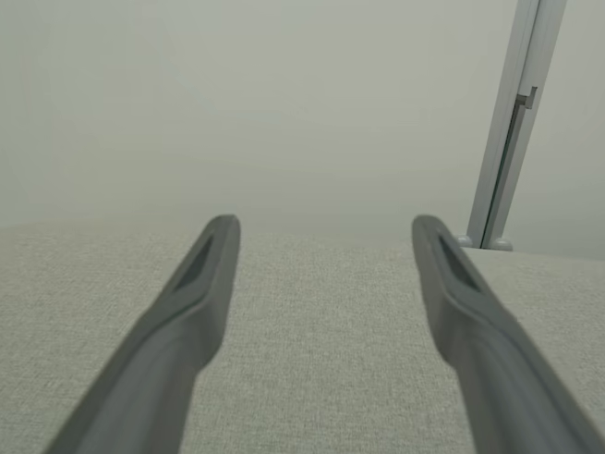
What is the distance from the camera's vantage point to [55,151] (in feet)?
2.600

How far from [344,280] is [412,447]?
0.167 metres

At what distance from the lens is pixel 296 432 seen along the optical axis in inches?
10.28

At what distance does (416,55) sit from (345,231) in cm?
31.7

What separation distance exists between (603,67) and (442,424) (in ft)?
2.086

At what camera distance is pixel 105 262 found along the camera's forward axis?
1.388ft

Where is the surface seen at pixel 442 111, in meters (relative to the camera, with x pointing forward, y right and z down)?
(0.690, 0.222, -0.183)

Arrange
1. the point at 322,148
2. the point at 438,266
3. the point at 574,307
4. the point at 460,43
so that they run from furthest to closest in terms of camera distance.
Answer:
the point at 322,148, the point at 460,43, the point at 574,307, the point at 438,266

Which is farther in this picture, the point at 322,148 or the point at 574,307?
the point at 322,148

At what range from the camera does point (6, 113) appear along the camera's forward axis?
2.533ft

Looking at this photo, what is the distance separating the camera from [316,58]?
676mm

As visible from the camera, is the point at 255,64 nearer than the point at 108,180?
Yes

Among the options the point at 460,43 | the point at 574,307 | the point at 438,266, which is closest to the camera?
the point at 438,266

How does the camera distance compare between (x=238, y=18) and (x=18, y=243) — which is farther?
(x=238, y=18)

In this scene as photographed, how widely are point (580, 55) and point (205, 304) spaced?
0.752m

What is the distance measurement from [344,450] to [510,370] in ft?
0.682

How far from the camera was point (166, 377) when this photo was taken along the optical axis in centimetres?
6.9

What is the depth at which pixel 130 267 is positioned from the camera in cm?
41.7

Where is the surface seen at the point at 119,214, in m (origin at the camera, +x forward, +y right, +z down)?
(0.834, -0.323, -0.024)

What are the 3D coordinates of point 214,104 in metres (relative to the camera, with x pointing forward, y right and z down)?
(0.725, -0.139, -0.198)

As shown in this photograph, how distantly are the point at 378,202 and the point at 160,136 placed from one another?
0.380m

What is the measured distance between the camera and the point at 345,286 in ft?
1.285

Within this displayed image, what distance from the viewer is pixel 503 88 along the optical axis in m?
0.665
